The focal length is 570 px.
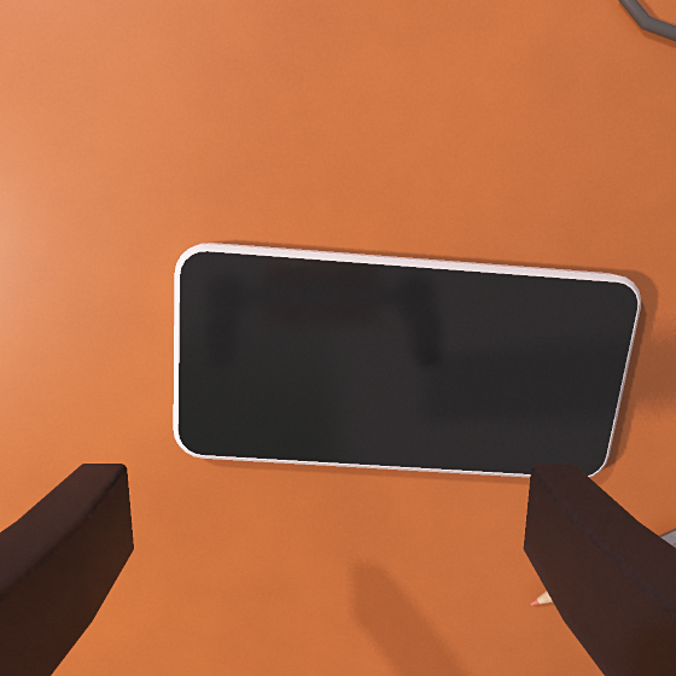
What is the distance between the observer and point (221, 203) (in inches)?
6.80

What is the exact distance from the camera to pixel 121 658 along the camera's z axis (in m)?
0.212

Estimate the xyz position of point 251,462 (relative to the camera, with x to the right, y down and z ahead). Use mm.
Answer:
(-30, 43, 194)

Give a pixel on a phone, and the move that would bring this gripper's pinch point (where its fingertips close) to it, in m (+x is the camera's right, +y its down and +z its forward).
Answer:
(397, 361), offset (0.021, -0.028, 0.062)

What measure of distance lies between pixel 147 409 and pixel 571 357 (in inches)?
5.47

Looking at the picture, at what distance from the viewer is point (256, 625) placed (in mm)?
211

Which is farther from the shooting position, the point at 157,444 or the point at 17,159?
the point at 157,444

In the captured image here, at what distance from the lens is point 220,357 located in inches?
6.94

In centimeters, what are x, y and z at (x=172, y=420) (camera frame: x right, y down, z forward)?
(-5.6, 2.8, 19.0)

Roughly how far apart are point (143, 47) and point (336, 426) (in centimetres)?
12.6

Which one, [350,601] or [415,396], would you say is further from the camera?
[350,601]

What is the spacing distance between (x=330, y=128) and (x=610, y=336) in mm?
108

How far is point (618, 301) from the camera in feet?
0.575

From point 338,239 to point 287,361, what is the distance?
41 millimetres

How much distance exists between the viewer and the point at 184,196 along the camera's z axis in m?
0.172

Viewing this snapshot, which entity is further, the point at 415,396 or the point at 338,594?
the point at 338,594

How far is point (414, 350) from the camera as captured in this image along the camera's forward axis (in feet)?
0.582

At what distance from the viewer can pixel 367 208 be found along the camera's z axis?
0.174 meters
